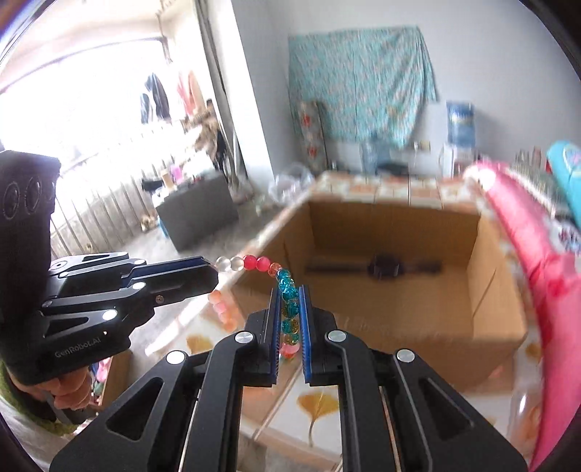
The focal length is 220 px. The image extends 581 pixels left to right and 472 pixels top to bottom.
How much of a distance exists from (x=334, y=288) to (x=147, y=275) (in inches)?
10.78

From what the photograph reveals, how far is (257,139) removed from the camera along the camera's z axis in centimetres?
164.9

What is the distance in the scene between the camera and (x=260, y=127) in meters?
1.565

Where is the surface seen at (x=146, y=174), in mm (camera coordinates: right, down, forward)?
(-1558, -732, 2037)

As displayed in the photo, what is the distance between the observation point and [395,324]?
0.249 meters

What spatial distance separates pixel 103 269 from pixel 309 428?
23.2 centimetres

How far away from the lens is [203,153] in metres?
1.675

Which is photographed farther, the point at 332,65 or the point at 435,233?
the point at 332,65

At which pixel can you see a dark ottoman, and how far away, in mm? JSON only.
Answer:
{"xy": [195, 214], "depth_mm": 1480}

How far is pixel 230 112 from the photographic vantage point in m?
1.594

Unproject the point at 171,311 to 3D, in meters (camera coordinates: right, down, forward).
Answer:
(-0.632, 0.388, 1.062)

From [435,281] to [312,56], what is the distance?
2100 mm

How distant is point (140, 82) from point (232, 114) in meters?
1.173

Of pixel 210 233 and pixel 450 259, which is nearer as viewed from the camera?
pixel 450 259

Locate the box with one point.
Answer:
[487,291]

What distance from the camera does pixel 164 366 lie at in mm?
54

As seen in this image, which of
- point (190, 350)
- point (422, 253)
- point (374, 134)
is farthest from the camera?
point (374, 134)

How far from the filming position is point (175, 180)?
1.515 metres

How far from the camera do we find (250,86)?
1383mm
